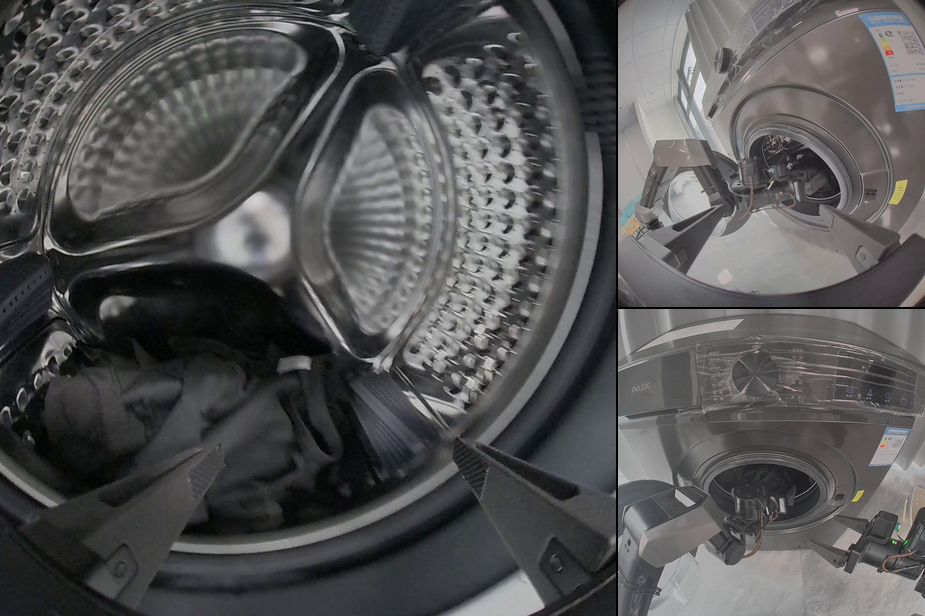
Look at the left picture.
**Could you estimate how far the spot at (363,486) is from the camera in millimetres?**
It's 148 mm away.

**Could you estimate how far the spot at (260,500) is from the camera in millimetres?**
It's 147 mm away.

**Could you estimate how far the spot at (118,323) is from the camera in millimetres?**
It's 263 mm away.

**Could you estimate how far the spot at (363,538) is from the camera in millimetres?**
It's 113 mm away.

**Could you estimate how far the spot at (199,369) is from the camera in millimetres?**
It's 156 mm away.

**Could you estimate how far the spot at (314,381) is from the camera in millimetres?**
It's 218 mm away.

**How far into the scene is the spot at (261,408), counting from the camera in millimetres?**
Somewhere near 182 mm.

